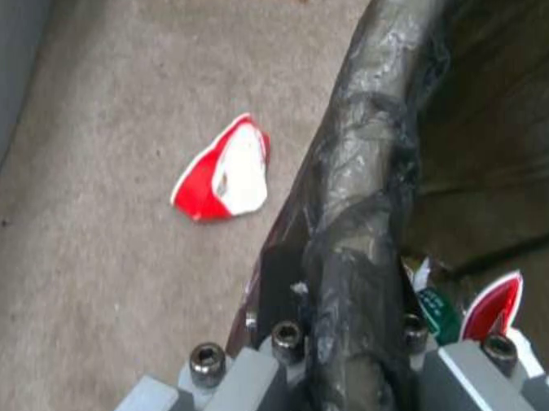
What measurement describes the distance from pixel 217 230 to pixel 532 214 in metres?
0.393

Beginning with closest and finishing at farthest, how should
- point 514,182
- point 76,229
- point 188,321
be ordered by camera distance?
point 514,182 → point 188,321 → point 76,229

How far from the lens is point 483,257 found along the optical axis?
284 millimetres

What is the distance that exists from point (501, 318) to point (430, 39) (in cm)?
18.3

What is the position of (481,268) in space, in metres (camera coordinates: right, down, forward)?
(0.149, 0.035, 0.286)

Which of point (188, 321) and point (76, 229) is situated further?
point (76, 229)

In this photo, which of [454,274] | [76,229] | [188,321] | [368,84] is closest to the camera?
[368,84]

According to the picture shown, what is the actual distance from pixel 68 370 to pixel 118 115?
326 millimetres

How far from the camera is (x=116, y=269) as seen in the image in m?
0.535

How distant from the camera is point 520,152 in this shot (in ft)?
0.786

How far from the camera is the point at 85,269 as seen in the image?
53.4 centimetres

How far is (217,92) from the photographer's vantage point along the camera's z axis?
692 mm

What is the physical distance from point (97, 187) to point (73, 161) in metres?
0.060

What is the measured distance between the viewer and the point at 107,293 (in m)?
0.519

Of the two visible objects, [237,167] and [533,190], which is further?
[237,167]

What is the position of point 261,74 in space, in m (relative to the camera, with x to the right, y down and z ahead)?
(-0.024, -0.172, 0.712)

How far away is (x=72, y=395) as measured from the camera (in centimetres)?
45.8

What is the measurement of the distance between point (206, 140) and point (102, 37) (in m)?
0.286

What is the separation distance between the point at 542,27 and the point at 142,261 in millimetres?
481

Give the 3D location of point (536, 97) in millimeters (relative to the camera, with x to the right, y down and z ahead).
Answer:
(141, -44, 217)

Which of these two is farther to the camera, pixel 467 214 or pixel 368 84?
pixel 467 214

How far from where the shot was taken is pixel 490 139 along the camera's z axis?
0.774 ft

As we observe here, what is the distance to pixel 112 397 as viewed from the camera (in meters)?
0.458
